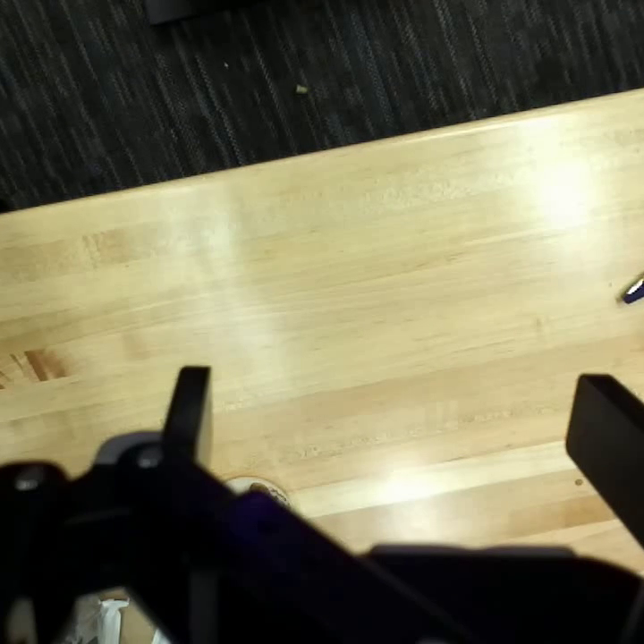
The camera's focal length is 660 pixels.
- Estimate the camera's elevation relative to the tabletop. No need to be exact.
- 503mm
